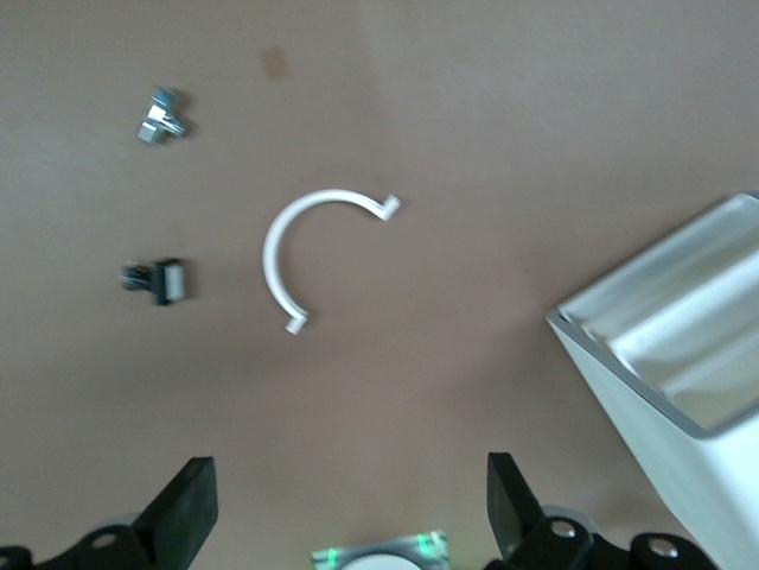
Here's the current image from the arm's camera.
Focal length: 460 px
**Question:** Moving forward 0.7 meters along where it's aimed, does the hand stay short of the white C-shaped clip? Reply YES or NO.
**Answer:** NO

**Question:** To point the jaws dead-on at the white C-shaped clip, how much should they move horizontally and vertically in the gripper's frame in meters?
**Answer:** Go 0.010 meters to the right and 0.120 meters up.

